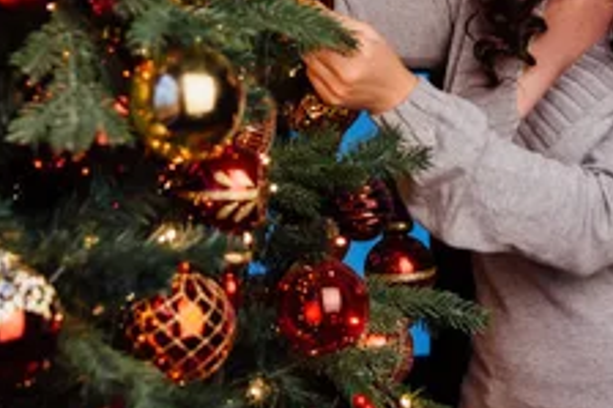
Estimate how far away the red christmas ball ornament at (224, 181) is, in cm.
122.0
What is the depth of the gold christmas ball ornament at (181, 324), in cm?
115.3
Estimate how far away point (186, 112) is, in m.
1.064
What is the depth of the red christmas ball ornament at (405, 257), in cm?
163.1
